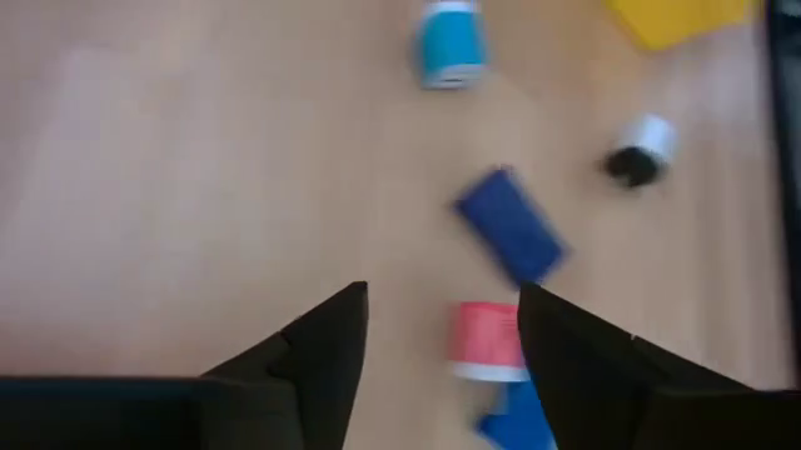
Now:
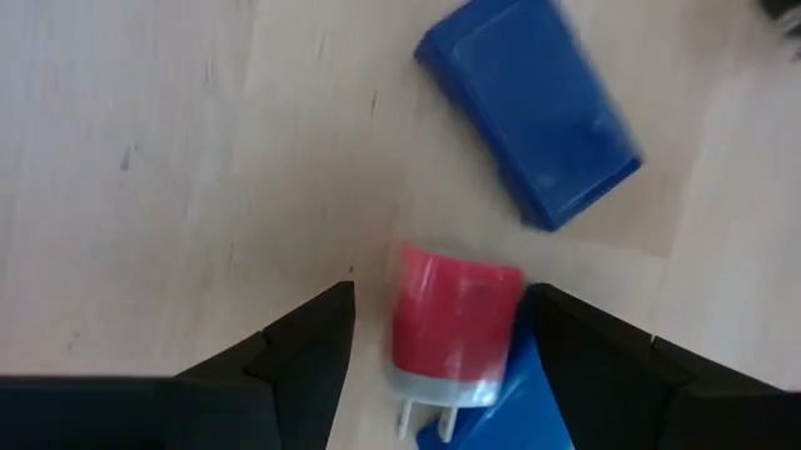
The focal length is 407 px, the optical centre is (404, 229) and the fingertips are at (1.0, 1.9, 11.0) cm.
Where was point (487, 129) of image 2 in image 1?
[491, 240]
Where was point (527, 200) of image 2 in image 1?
[516, 276]
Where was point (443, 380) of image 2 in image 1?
[487, 365]
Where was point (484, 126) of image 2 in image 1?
[490, 239]
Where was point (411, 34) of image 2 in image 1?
[440, 198]
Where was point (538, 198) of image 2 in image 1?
[522, 273]
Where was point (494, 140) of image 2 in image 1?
[495, 244]
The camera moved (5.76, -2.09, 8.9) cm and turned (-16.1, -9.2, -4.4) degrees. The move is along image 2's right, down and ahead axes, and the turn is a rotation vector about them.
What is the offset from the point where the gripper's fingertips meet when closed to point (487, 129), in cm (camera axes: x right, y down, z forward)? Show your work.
Same point in image 1: (491, 240)
Lens distortion: small
Corrected for the turn = (491, 240) rotated by (16.1, 9.2, 4.4) degrees = (570, 131)
Disparity in x = 570 - 487 = 83 px
Pixels from centre = 570 - 404 = 166 px
Depth = (focal length * move right - pixels from centre * move ahead) / disparity = (407 * 5.76 - 166 * 8.9) / 83 = (2344.32 - 1477.4) / 83 = 866.92 / 83 = 10.4 cm
Right of the camera = (x - centre x) * depth / focal length = (487 - 404) * 10.4 / 407 = 2.1 cm
Down from the camera = (y - centre y) * depth / focal length = (129 - 229) * 10.4 / 407 = -2.6 cm
From the fingertips = (right, down, depth) - fingertips = (2.1, -2.6, 10.4) - (1.0, 1.9, 11.0) = (1.1, -4.5, -0.6) cm
Would the fingertips close on that exact spot? no
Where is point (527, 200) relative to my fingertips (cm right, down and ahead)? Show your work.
Same point in image 1: (516, 276)
Lens distortion: small
Corrected for the turn = (516, 276) rotated by (16.1, 9.2, 4.4) degrees = (591, 172)
Disparity in x = 591 - 527 = 64 px
Pixels from centre = 591 - 404 = 187 px
Depth = (focal length * move right - pixels from centre * move ahead) / disparity = (407 * 5.76 - 187 * 8.9) / 64 = (2344.32 - 1664.3) / 64 = 680.02 / 64 = 10.6 cm
Right of the camera = (x - centre x) * depth / focal length = (527 - 404) * 10.6 / 407 = 3.2 cm
Down from the camera = (y - centre y) * depth / focal length = (200 - 229) * 10.6 / 407 = -0.8 cm
From the fingertips = (right, down, depth) - fingertips = (3.2, -0.8, 10.6) - (1.0, 1.9, 11.0) = (2.2, -2.7, -0.4) cm
Would the fingertips close on that exact spot? no
